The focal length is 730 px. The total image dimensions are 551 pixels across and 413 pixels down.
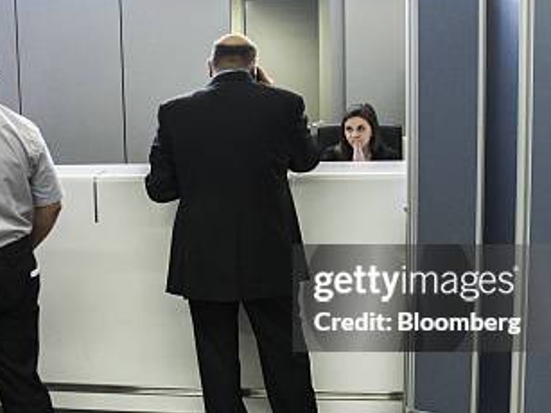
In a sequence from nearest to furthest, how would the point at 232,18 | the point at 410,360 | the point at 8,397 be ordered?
the point at 8,397 < the point at 410,360 < the point at 232,18

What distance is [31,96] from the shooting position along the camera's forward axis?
5.13 metres

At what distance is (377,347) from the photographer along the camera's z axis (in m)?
2.85

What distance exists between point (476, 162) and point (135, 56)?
327cm

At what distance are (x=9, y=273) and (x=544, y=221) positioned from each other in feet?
5.23

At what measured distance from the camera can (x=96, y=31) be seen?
505cm

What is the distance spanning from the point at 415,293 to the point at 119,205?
3.73ft

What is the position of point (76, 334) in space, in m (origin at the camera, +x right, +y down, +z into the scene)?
(-0.80, 0.51, 2.85)

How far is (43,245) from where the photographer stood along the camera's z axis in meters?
2.80

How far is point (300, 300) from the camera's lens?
9.03ft

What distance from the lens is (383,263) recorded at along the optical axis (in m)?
2.76

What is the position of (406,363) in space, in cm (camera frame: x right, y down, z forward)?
(45, 55, 263)

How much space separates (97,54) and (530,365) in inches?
148

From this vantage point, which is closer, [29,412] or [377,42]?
[29,412]

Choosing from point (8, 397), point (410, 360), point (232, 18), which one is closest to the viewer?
point (8, 397)

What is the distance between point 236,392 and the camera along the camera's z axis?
100.0 inches

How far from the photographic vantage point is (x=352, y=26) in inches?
196

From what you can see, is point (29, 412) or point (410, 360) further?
point (410, 360)

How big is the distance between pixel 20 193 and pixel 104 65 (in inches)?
124

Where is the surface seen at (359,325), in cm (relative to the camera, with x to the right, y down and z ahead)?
(31, 45, 281)

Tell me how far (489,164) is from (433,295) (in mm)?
482

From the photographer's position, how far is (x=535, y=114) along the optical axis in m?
2.22

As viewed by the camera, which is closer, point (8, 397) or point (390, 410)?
point (8, 397)
